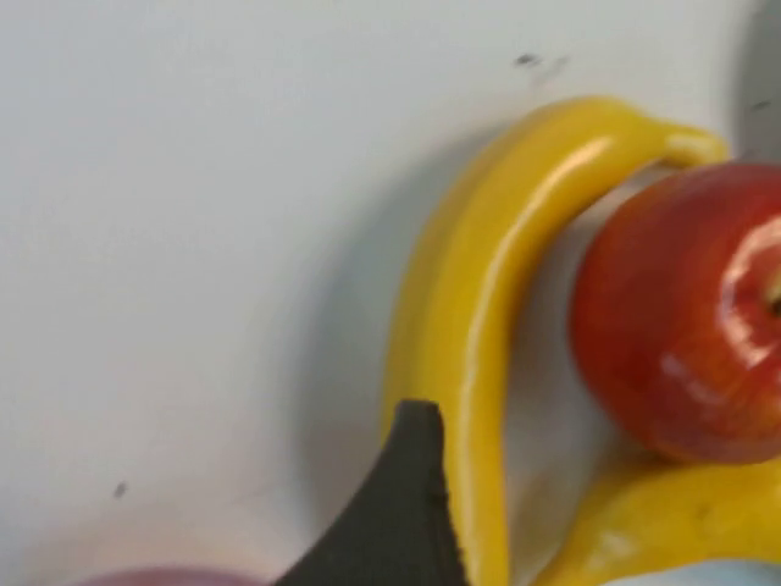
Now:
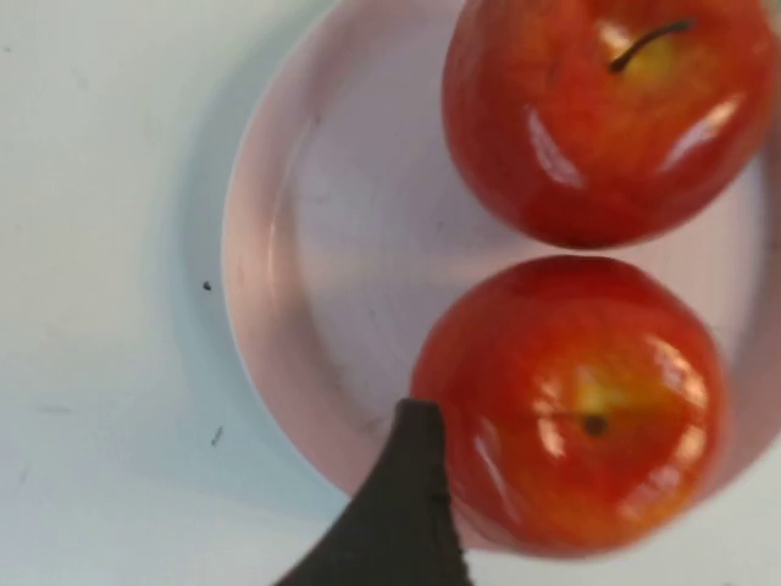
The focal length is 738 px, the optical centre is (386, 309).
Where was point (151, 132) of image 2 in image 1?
out of view
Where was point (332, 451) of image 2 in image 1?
out of view
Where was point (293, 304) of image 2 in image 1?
out of view
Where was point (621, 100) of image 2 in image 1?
out of view
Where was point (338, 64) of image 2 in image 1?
out of view
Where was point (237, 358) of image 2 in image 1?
out of view
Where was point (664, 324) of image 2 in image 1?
out of view
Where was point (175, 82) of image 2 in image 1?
out of view
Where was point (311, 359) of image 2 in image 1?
out of view
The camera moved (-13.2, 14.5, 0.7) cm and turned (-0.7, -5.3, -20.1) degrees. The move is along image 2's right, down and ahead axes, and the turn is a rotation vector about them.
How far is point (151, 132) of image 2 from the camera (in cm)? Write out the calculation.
In image 1: out of view, so can't triangulate
Depth ≈ 24.8 cm
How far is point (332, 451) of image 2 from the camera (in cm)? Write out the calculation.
In image 1: out of view, so can't triangulate
Depth ≈ 24.0 cm
